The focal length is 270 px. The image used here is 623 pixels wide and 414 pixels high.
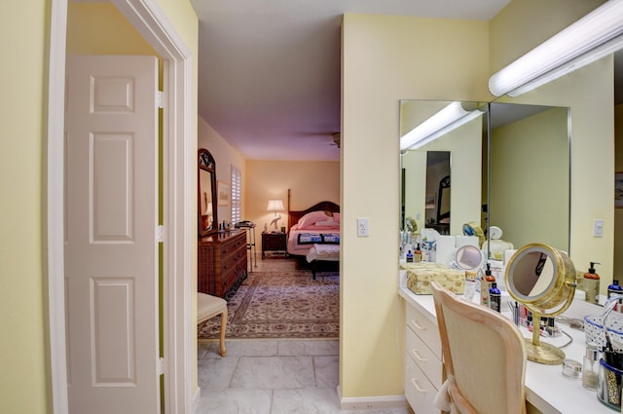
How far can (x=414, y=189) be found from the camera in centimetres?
179

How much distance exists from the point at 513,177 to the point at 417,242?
0.65 meters

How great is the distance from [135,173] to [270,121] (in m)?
2.58

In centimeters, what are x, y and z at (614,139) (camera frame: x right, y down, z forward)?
(114, -25, 103)

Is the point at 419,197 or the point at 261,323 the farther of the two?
the point at 261,323

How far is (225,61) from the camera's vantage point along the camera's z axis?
2.26 m

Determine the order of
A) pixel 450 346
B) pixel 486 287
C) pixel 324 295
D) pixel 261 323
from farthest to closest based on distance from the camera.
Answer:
pixel 324 295
pixel 261 323
pixel 486 287
pixel 450 346

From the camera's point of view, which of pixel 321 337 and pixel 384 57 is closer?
pixel 384 57

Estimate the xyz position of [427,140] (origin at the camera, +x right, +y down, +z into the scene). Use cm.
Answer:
(76, -43, 179)

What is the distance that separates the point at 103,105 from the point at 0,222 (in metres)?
1.19

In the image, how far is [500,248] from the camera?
161 centimetres

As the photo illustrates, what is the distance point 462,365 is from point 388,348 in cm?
89

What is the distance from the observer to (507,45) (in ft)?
5.36

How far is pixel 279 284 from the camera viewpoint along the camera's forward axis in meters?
4.30

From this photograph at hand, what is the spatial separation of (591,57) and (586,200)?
0.59m

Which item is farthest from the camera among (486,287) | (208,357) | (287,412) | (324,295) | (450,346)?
(324,295)

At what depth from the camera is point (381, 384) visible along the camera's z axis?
1752 mm

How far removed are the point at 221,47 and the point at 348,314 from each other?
2.10 m

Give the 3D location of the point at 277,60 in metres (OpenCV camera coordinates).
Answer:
(-0.27, -1.19, 2.24)

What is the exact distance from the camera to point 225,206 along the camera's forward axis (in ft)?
16.0

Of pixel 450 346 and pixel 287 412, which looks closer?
pixel 450 346

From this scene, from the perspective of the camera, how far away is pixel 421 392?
1459 mm

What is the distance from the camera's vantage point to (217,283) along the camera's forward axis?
10.3ft
